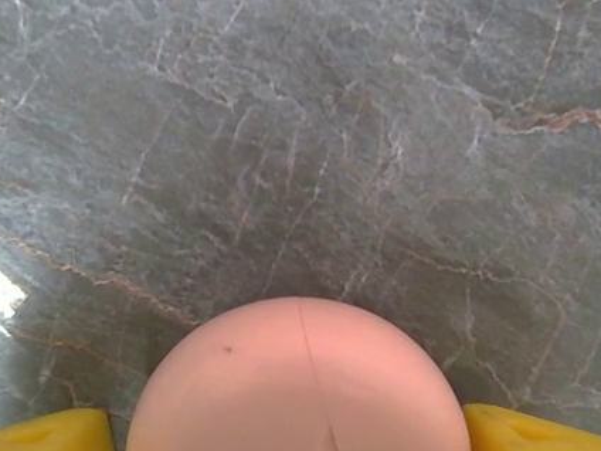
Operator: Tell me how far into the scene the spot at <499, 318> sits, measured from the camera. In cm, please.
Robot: Around 9.0 cm.
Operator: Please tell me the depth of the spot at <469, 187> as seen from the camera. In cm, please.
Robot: 8.5 cm.
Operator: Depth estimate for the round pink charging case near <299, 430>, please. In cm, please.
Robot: The camera is 7.1 cm from the round pink charging case near <299, 430>.
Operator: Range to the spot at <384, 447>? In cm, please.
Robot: I'd say 7.2 cm.
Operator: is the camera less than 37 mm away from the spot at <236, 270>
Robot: Nope.
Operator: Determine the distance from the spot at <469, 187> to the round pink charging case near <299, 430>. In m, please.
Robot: It's about 0.043 m.
